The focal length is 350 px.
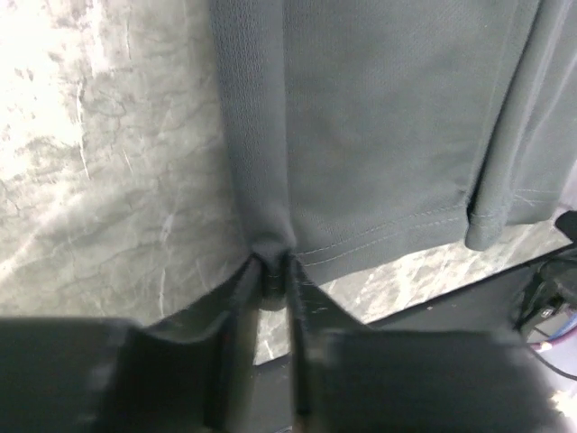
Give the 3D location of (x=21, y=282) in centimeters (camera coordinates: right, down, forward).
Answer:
(-8.6, 2.1, 11.3)

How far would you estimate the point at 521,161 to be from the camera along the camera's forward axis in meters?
0.192

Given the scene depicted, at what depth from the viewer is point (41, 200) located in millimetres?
104

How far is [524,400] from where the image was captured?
0.029 metres

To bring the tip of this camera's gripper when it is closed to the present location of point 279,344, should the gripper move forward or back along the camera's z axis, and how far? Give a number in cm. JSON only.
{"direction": "forward", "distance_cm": 3.9}

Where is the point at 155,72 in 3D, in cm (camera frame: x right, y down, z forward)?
(-3.8, -4.2, 10.0)

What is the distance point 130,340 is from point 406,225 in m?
0.161

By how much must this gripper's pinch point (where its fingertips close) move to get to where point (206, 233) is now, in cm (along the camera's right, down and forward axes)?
(-2.5, -1.2, -1.5)

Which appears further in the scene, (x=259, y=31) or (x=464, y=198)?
(x=464, y=198)

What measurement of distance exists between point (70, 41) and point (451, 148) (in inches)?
6.07

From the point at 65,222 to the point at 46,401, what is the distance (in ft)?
0.313

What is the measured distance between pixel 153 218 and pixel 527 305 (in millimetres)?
321

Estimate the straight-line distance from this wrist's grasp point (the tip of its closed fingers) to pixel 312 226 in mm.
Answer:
22

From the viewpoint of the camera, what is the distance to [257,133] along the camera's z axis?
0.379 feet

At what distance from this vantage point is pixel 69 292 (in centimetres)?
12.2

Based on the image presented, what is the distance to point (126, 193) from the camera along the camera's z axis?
0.113 m

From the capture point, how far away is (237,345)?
8.6cm

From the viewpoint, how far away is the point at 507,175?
0.183 metres

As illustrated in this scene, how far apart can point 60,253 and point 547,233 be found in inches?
12.27

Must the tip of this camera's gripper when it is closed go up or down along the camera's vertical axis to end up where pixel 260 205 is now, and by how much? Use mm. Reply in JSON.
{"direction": "up", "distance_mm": 23}

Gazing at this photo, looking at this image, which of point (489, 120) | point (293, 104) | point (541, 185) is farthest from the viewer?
point (541, 185)

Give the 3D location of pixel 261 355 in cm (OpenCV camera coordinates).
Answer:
(-1.4, 7.3, 18.7)

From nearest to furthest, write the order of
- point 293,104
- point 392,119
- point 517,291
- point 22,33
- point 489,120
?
point 22,33, point 293,104, point 392,119, point 489,120, point 517,291

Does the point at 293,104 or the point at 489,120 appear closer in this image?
the point at 293,104

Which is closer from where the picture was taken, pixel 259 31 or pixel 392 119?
pixel 259 31

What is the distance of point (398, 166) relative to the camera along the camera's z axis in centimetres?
15.7

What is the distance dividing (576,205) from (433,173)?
164mm
